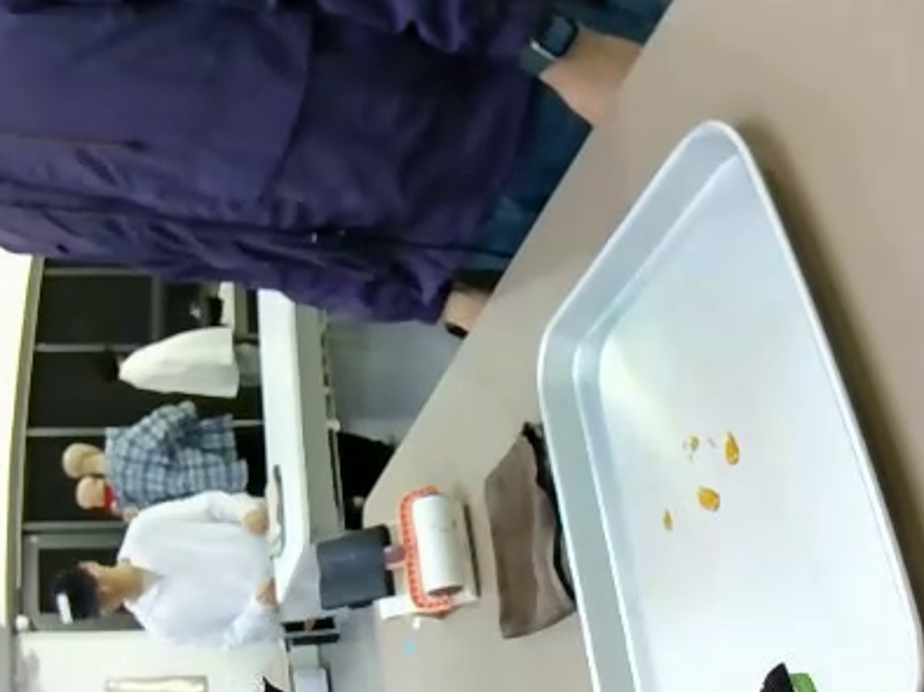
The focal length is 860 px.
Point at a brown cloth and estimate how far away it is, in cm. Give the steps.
Location: (533, 578)
Edge pixels: (516, 438), (539, 632)
Span in pixels = sqrt((539 - 516)^2 + (632 - 438)^2) = 195 px
Actual span: about 17.3 cm
Distance from the camera = focal length * actual span / span in pixels = 860 * 17.3 / 195 = 76.3 cm
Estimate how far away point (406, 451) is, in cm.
115.3
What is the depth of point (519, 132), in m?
0.773
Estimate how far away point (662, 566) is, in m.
0.569
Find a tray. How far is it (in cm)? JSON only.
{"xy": [685, 350], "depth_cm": 54.0}
